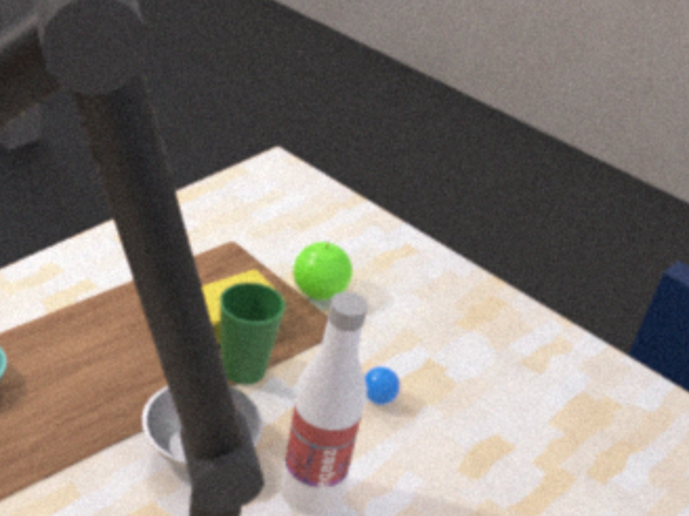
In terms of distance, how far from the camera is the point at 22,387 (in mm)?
1056

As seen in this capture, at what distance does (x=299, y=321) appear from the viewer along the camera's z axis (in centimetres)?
120.5

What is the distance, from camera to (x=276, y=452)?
104.4 cm

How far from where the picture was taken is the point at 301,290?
1.227m

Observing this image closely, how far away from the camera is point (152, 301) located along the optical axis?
0.688 metres

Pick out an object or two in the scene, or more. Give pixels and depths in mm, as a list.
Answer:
- cup (248, 338): 1062 mm

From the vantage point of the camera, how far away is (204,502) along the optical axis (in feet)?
2.640

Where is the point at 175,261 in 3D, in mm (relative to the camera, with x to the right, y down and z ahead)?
(-106, 2, 671)

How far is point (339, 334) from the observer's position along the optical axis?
87.7 centimetres

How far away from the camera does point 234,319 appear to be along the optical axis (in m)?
1.050

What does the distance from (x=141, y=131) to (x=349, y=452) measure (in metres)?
0.438

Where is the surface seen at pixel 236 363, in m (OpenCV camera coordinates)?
(-0.110, 0.108, 1.090)
